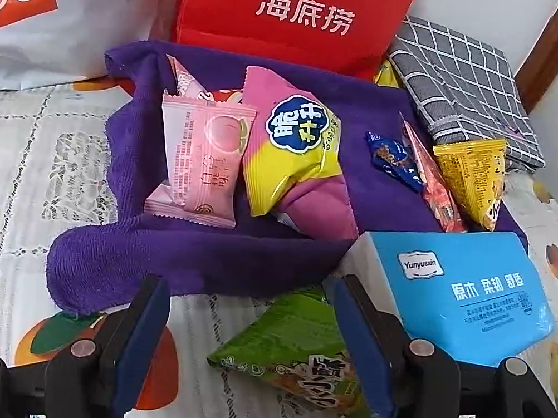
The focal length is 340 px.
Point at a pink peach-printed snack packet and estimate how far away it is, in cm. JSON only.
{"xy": [202, 158], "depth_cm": 18.3}
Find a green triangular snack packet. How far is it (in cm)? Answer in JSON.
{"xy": [292, 358], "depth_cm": 13.0}
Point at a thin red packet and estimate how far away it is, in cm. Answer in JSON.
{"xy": [436, 186], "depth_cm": 27.3}
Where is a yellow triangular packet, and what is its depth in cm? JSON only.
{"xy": [475, 175], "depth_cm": 23.9}
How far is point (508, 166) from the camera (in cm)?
38.5
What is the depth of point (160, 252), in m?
0.151
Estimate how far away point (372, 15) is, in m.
0.294
